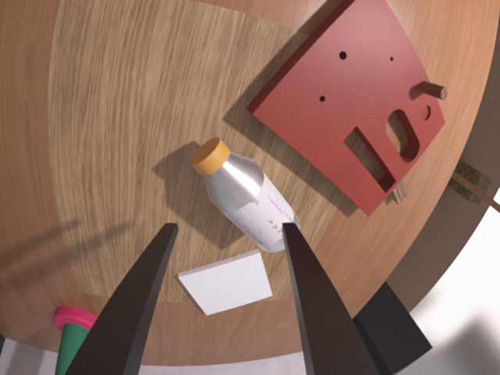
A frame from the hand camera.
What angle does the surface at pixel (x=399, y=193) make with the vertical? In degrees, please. 89
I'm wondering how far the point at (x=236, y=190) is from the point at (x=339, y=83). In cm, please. 13
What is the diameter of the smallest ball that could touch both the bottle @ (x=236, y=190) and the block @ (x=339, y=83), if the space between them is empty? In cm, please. 3
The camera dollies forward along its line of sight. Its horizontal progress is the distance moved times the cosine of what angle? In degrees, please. 56
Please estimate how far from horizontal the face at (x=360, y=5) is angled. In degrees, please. 0
